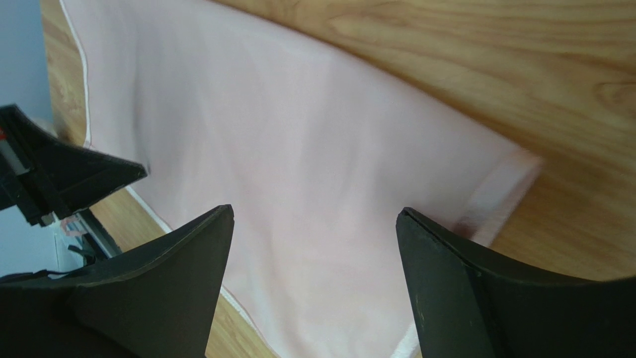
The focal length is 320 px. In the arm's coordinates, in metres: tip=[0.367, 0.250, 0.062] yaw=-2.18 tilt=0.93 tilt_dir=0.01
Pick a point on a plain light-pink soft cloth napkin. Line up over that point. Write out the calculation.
Plain light-pink soft cloth napkin: at (268, 127)
Where the gripper would land: (363, 196)
Offset right in the image ~ -0.076 m
Offset up in the image ~ 0.039 m
Image right, in the arm's axes = (cos(yaw), sin(yaw)) = (cos(-2.18), sin(-2.18)) = (-0.572, -0.820)
Image up, in the arm's axes = (-sin(yaw), cos(yaw)) = (0.820, -0.572)
Move = offset right * image right + offset up * image up = -0.076 * (-0.572, -0.820) + 0.039 * (0.820, -0.572) = (0.075, 0.040) m
Target = tip + move = (0.367, 0.250) + (0.075, 0.040) = (0.442, 0.290) m
Length of the move = sqrt(0.075**2 + 0.040**2) = 0.085 m
Lined up already (within 0.02 m)? 0.085 >= 0.02, so no
